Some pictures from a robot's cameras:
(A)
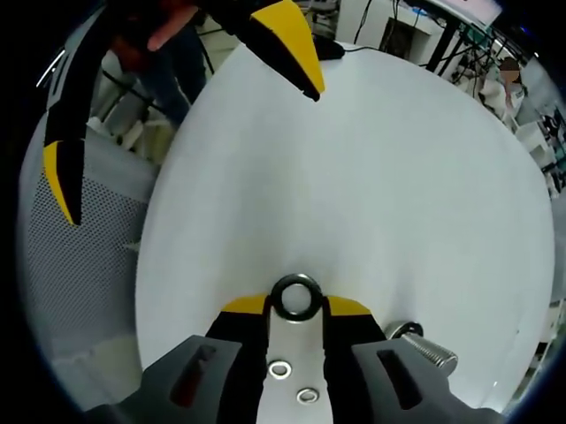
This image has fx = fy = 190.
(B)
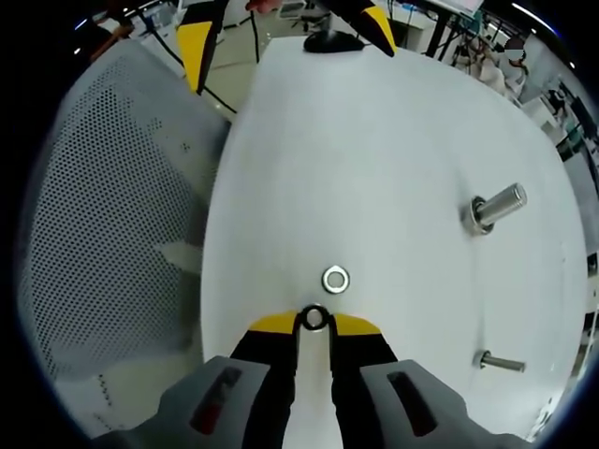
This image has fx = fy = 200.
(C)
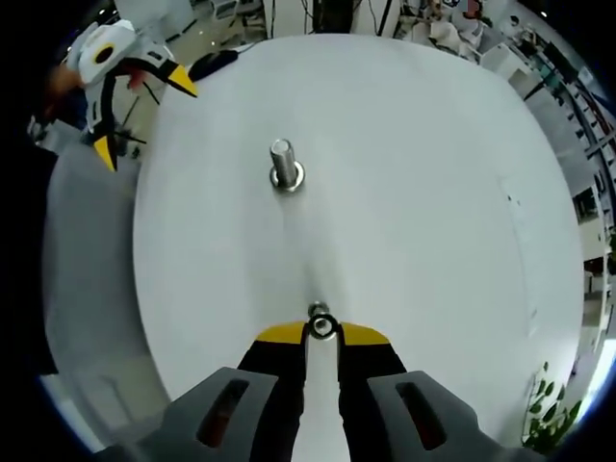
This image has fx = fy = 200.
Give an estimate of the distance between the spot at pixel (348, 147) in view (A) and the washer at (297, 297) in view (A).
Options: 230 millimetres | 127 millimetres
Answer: 127 millimetres
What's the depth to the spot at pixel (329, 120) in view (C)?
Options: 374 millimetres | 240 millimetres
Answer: 240 millimetres
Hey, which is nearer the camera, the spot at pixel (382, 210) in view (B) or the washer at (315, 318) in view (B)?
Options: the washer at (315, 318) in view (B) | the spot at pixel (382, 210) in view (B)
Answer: the washer at (315, 318) in view (B)
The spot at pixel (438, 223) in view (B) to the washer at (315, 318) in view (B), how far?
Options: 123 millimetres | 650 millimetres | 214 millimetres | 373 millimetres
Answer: 123 millimetres
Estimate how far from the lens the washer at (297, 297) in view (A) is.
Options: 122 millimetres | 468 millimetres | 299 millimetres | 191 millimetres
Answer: 122 millimetres
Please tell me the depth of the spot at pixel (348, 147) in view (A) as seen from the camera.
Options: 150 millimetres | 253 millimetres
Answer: 150 millimetres
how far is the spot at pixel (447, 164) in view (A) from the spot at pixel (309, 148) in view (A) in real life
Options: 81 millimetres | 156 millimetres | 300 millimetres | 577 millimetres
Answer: 156 millimetres
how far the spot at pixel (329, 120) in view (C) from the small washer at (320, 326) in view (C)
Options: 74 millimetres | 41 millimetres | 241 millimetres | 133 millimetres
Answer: 241 millimetres
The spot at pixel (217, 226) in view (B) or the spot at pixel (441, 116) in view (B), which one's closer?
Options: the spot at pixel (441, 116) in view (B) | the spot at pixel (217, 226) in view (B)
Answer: the spot at pixel (217, 226) in view (B)
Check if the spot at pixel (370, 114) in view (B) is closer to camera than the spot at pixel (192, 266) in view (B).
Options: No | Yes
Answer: No
